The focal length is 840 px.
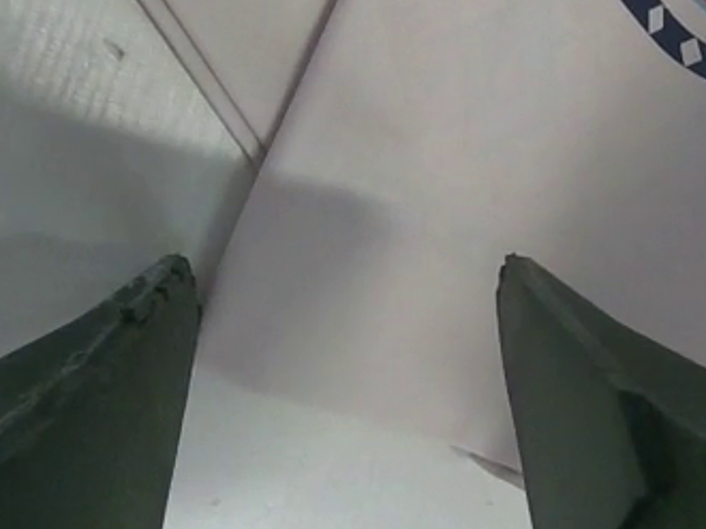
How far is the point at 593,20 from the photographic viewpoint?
0.203 metres

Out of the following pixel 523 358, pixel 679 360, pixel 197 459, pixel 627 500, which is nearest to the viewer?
pixel 627 500

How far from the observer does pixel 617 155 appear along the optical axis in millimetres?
221

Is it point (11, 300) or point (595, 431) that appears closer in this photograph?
point (595, 431)

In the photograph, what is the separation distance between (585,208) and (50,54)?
145 mm

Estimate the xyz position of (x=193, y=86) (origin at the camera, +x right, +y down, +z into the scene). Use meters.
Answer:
(-0.028, -0.031, 0.143)

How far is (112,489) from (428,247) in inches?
4.33

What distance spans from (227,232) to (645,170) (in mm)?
124

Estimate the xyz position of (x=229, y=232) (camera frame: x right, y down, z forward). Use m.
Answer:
(-0.023, -0.006, 0.157)

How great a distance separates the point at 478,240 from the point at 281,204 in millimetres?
59

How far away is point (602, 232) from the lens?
22.2 cm

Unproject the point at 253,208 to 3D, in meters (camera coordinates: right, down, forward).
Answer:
(-0.019, -0.011, 0.158)

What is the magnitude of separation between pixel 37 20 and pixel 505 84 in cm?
10.8

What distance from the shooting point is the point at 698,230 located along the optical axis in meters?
0.218

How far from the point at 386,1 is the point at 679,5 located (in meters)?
0.103

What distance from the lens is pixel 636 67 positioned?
0.716ft

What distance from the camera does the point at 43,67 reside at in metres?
0.126

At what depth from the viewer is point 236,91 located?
148mm

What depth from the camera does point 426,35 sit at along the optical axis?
17.2 centimetres

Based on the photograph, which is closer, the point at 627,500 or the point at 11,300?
the point at 627,500

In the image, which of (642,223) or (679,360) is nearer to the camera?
(679,360)

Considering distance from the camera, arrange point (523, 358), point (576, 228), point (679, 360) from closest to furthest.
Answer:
1. point (679, 360)
2. point (523, 358)
3. point (576, 228)

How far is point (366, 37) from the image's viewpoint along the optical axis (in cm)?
16.3
